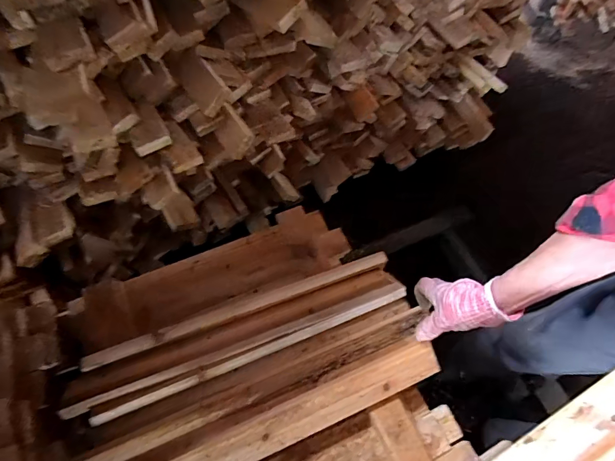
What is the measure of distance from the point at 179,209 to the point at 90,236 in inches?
9.58

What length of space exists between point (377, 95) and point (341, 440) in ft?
2.236

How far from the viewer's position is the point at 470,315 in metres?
0.487

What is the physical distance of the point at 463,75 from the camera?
0.963 metres

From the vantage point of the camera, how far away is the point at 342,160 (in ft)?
3.183

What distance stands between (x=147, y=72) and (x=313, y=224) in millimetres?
374

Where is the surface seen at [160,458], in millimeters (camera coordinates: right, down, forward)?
(-199, 308, 500)

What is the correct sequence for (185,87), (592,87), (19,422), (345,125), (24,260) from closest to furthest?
(19,422) < (185,87) < (24,260) < (345,125) < (592,87)

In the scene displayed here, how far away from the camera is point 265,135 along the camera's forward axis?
67.6cm

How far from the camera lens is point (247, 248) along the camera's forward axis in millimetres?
708

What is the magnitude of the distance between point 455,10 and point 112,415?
36.72 inches

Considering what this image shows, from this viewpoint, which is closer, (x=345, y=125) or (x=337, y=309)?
(x=337, y=309)

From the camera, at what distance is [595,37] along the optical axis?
1673 mm

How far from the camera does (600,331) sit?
527 mm

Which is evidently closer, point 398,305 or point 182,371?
point 182,371

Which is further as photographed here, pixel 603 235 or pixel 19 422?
pixel 19 422

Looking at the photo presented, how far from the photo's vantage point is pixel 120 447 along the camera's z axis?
1.659 ft

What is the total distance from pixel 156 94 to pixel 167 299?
1.164 feet

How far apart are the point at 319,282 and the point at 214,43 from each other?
0.420 metres

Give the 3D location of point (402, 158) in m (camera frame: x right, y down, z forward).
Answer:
(0.257, -0.194, 1.001)

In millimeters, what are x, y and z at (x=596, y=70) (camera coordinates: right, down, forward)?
(1232, -682, 1576)

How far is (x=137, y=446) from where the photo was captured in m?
0.504

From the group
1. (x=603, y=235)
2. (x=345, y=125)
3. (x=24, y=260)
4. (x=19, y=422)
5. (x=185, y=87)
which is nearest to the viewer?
(x=603, y=235)
